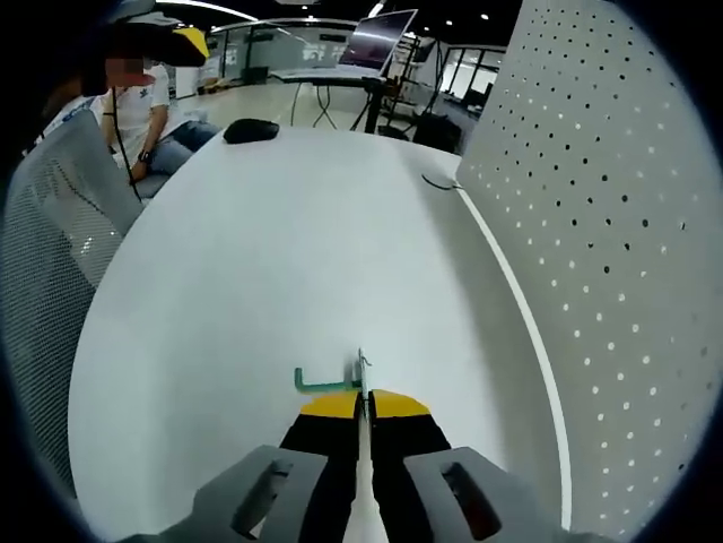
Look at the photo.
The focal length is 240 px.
Prompt: camera to point (212, 363) distance pls
No need to be exact.
Response: 0.12 metres

Prompt: camera to the white desk at (282, 249) distance pls
No need to be exact.
Response: 0.19 metres

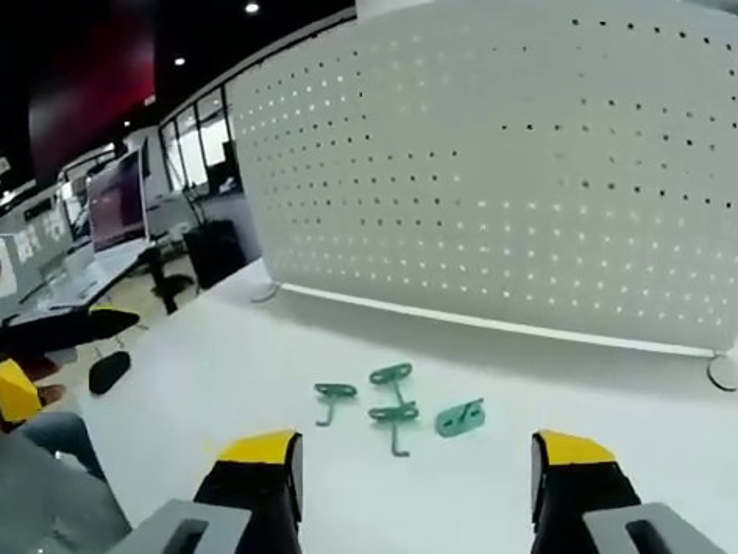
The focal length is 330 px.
Prompt: camera to the white table at (660, 428) distance pls
No need to be exact.
Response: 0.18 metres

Prompt: camera to point (209, 159) distance pls
No need to be exact.
Response: 4.99 metres

